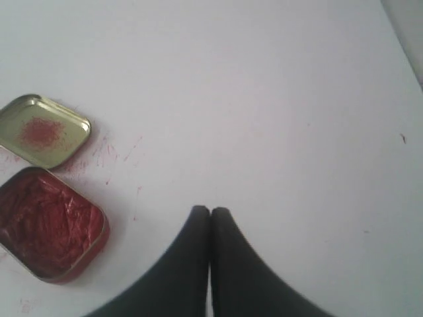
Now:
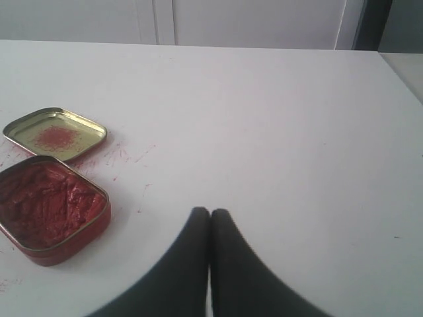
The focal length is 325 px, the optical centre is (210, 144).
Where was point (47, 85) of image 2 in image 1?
[17, 58]
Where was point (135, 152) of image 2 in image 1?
[123, 148]
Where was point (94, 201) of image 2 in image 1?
[91, 215]
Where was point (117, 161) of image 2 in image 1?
[107, 160]
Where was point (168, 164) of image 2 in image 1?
[157, 161]
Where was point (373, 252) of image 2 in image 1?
[344, 251]
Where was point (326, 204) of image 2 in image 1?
[307, 201]
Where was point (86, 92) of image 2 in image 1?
[60, 68]
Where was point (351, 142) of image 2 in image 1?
[335, 124]
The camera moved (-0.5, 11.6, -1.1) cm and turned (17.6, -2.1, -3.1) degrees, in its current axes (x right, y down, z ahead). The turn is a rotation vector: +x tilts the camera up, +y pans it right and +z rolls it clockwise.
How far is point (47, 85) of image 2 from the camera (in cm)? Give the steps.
Same point in image 1: (17, 58)
Lens distortion: small
With the camera's turn undone = (17, 58) rotated by (-17.6, 2.1, 3.1) degrees = (41, 151)
Parallax in y = 151 - 85 = 66 px
Pixels from centre = 151 - 144 = 7 px
Depth = (focal length * move down - pixels from centre * move ahead) / parallax = (325 * 11.6 - 7 * (-1.1)) / 66 = (3770 - (-7.7)) / 66 = 3777.7 / 66 = 57.2 cm
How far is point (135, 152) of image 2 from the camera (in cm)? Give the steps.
Same point in image 1: (123, 148)
Lens distortion: small
With the camera's turn undone = (123, 148) rotated by (-17.6, 2.1, 3.1) degrees = (129, 246)
Parallax in y = 246 - 152 = 94 px
Pixels from centre = 246 - 144 = 102 px
Depth = (focal length * move down - pixels from centre * move ahead) / parallax = (325 * 11.6 - 102 * (-1.1)) / 94 = (3770 - (-112.2)) / 94 = 3882.2 / 94 = 41.3 cm
